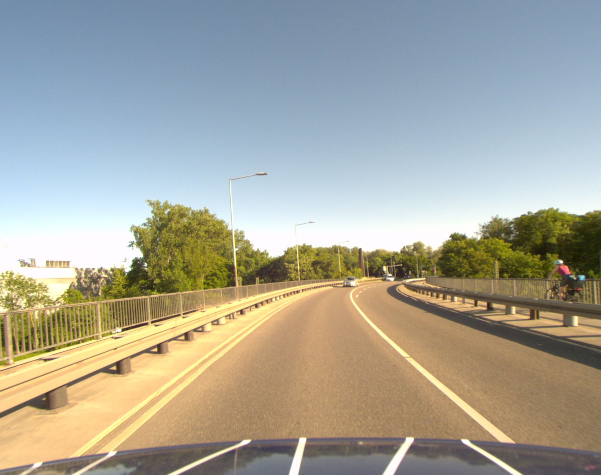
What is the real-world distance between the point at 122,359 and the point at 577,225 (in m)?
104

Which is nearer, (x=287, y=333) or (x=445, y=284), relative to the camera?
(x=287, y=333)

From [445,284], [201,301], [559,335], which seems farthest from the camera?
[445,284]

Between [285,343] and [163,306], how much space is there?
611cm

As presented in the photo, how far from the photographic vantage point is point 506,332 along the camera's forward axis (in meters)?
8.55

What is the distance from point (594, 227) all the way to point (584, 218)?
10.5ft

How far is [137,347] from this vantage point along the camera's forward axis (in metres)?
4.65

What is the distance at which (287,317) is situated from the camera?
42.8ft

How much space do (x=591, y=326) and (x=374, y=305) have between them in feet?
33.8

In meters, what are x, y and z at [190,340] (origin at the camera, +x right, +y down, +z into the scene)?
(-2.61, 2.44, 7.26)

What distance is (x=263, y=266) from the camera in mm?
78032

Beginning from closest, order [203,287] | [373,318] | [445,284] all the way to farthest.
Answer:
1. [373,318]
2. [445,284]
3. [203,287]

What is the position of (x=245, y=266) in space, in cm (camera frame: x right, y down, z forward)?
(-1301, 686, 7380)

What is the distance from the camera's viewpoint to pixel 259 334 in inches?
359

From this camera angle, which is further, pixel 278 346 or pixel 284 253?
pixel 284 253

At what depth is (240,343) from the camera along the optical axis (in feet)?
26.2

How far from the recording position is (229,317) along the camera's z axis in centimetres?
1124

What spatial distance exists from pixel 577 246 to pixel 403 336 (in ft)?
304

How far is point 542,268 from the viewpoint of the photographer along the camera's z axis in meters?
66.7

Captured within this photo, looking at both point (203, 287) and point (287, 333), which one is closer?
point (287, 333)

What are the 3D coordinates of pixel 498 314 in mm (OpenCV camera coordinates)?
(7249, 2829, 11283)

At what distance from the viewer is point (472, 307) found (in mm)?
13713

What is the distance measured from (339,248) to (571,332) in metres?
58.9
